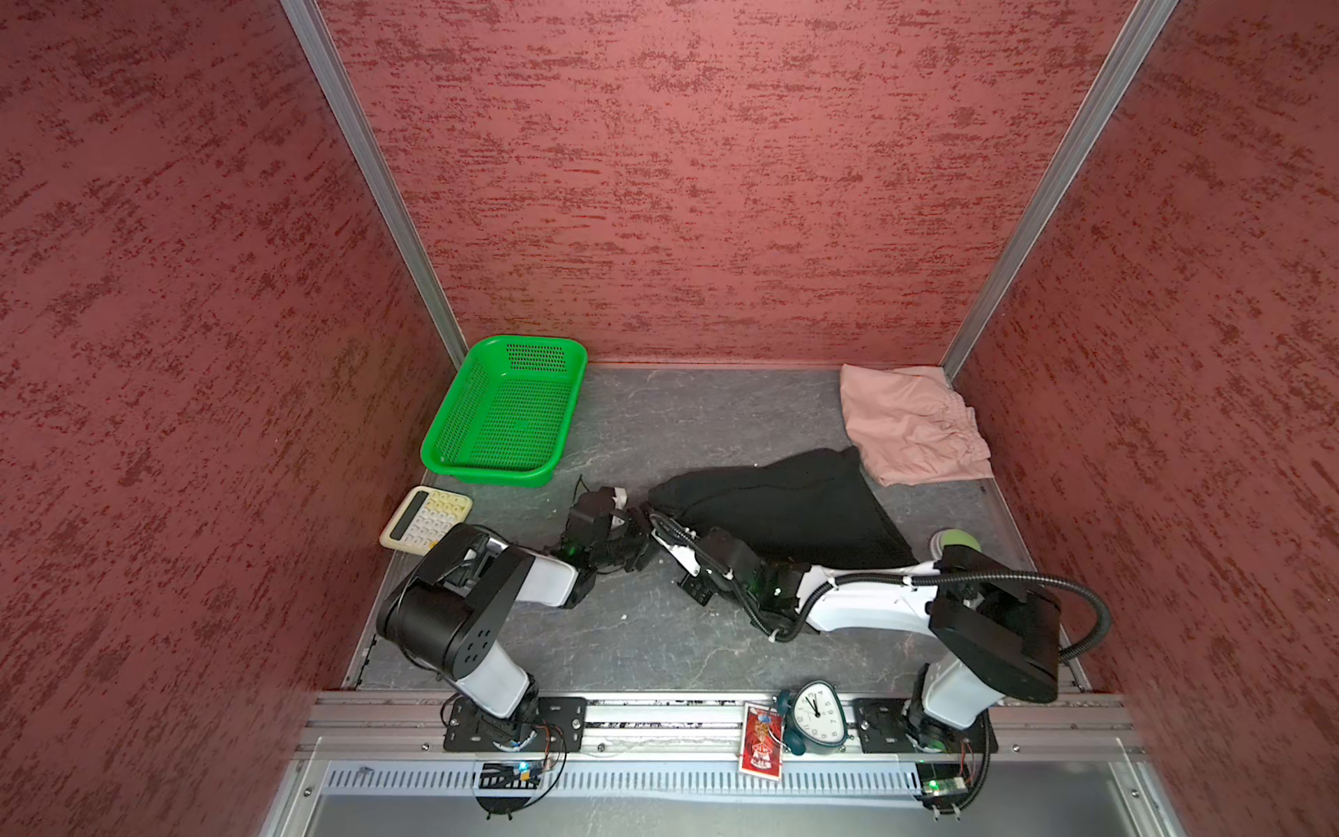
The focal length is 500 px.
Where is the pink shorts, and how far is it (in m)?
(904, 424), 1.087 m
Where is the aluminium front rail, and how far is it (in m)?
(712, 765), 0.726 m
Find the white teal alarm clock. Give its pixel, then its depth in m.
(814, 718), 0.730 m
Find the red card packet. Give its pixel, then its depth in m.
(761, 729), 0.733 m
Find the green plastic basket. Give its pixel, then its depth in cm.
(508, 413), 113.6 cm
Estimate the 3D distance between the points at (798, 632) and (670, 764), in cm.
32.0
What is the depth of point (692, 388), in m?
1.20
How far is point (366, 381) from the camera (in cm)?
89.2
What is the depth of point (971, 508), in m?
1.01
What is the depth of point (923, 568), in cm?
50.8
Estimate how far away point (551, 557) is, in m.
0.66
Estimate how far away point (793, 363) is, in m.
1.27
